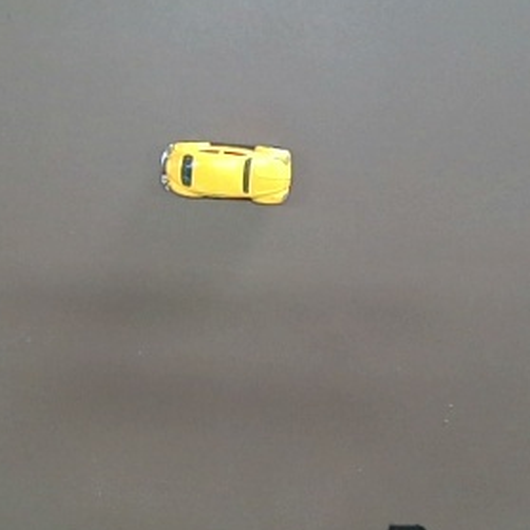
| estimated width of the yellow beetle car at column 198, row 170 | 4.4 cm |
